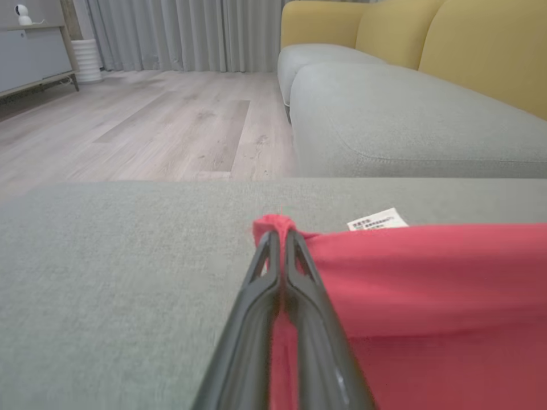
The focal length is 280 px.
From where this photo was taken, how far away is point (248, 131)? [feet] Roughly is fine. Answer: 5 feet
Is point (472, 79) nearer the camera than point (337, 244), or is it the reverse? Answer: Point (337, 244)
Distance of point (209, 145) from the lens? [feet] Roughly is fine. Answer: 5 feet
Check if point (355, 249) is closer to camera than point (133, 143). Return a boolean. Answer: True
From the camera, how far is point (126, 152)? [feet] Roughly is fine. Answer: 4 feet
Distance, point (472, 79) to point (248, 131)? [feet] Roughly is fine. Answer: 3 feet
